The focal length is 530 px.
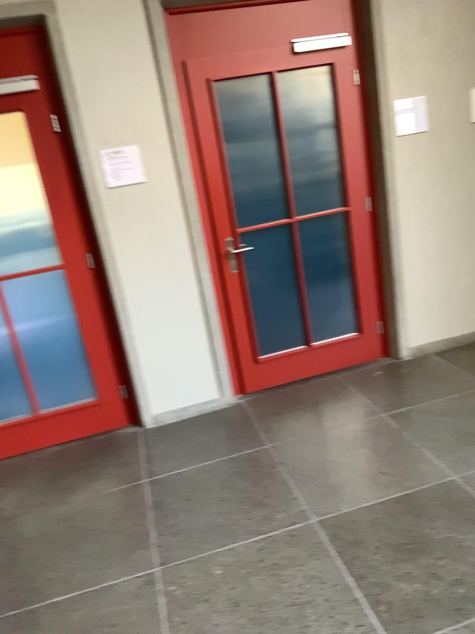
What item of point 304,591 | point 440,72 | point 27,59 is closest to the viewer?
point 304,591

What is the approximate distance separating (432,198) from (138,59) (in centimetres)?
207

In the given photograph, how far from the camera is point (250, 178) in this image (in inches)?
130

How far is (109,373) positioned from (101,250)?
31.2 inches

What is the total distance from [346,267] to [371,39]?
4.60ft

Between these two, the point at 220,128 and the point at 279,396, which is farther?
the point at 279,396

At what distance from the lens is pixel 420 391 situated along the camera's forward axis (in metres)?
3.25

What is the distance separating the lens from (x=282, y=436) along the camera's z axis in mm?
3012

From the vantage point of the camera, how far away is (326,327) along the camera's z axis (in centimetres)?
366

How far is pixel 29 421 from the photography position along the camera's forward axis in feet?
10.9

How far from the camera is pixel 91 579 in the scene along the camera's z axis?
2162 millimetres

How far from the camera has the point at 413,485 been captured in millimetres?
2404

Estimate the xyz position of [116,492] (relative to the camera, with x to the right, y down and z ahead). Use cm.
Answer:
(-63, 92, 273)

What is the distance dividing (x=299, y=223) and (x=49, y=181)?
1546 millimetres

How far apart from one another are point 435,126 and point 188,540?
2.90 m

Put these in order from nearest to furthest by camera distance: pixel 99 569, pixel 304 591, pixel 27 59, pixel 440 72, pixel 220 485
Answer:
pixel 304 591
pixel 99 569
pixel 220 485
pixel 27 59
pixel 440 72

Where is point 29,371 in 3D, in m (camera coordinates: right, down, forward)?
(-1.29, 0.35, 3.25)

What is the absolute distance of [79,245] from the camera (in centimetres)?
312

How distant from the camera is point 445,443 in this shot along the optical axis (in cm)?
268

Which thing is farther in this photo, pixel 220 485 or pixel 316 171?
pixel 316 171

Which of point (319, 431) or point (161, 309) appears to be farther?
point (161, 309)

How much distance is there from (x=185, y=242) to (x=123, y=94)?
89cm

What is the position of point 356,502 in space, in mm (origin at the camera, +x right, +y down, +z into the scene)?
(526, 836, 2354)
